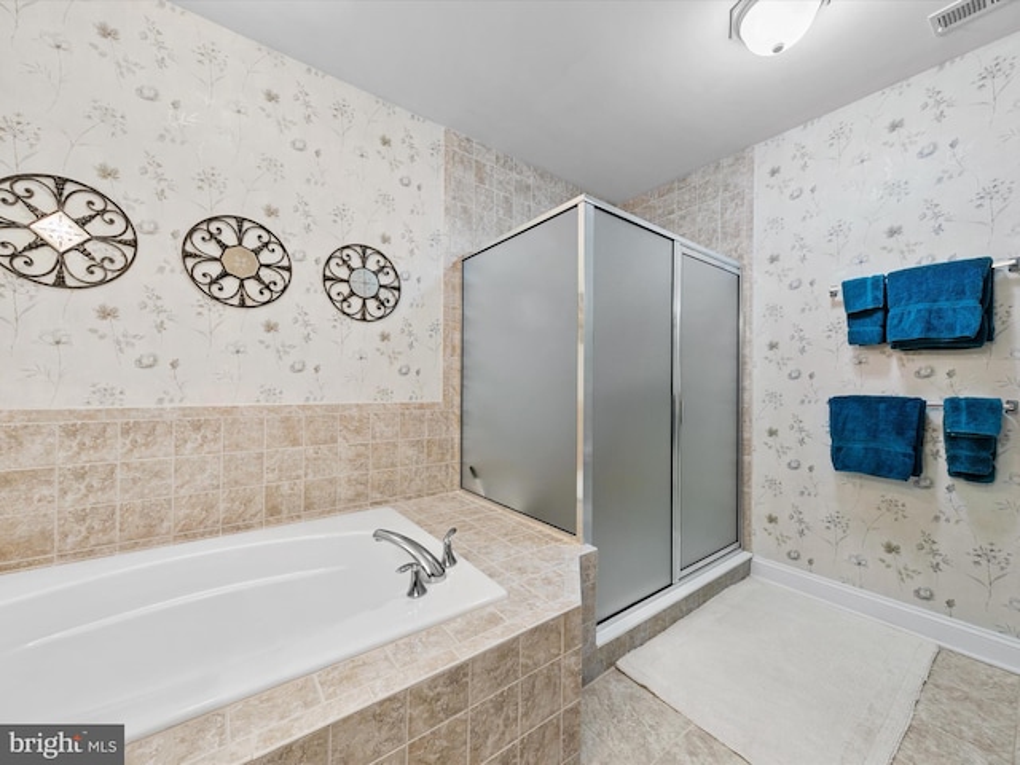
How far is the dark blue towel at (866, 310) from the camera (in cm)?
172.0
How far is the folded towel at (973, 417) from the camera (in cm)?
146.7
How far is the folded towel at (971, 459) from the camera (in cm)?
146.9
